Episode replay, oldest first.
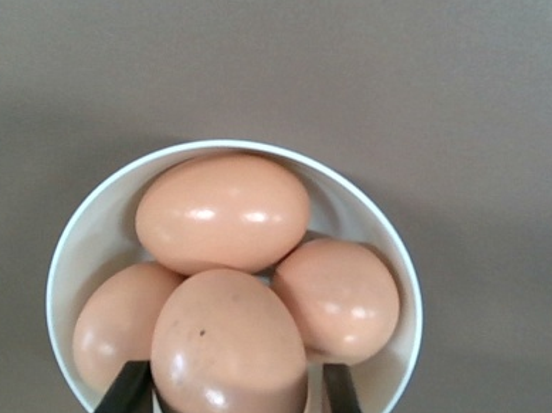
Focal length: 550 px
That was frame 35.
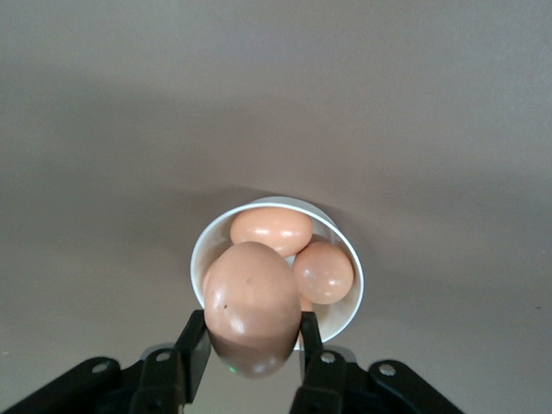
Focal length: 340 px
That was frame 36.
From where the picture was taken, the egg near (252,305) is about 14.0 cm away.
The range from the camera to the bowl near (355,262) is 21.7 cm.
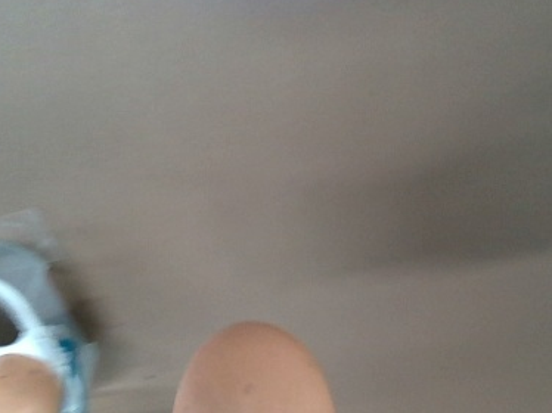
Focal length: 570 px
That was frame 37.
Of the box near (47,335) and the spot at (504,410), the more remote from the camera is the spot at (504,410).
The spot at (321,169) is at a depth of 26.3 cm.
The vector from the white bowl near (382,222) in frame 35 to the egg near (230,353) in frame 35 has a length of 6.4 cm.
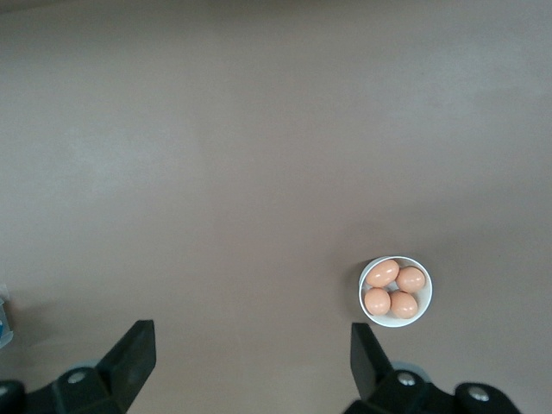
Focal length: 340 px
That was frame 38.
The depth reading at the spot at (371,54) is 53.3 cm.
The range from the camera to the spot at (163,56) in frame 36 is 22.7 cm.
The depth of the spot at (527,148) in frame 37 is 25.1 cm.
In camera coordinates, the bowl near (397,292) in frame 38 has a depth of 55.2 cm.
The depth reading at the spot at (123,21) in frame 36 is 22.2 cm.
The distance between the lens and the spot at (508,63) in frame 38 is 53.8 cm.
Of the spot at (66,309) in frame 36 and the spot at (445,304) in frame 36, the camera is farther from the spot at (66,309) in frame 36.
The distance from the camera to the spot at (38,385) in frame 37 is 28.0 cm.
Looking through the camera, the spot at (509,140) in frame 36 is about 21.6 cm away.
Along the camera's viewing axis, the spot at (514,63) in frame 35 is 19.2 cm out.
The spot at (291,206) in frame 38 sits 56.2 cm from the camera.
